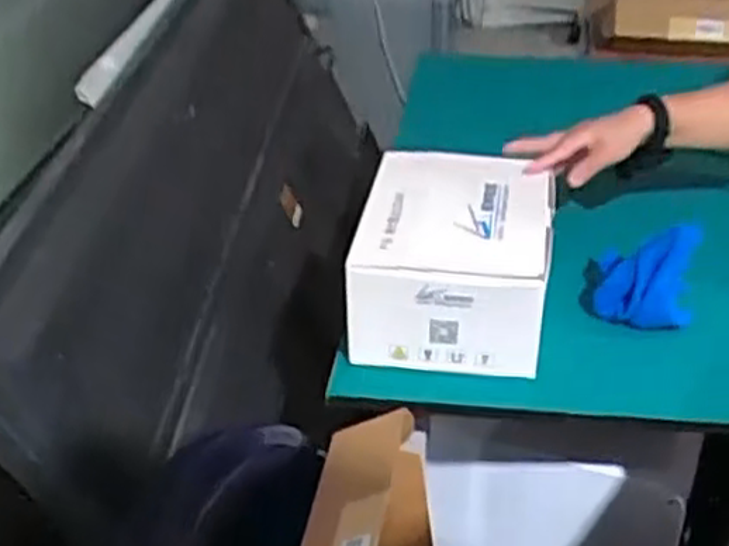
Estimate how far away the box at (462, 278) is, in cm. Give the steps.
Endpoints: (449, 152), (449, 373)
True span: about 24.3 cm
Apparent span = 373 - 152 = 221 px
Focal length: about 960 px
Distance = focal length * true span / apparent span = 960 * 24.3 / 221 = 105.6 cm
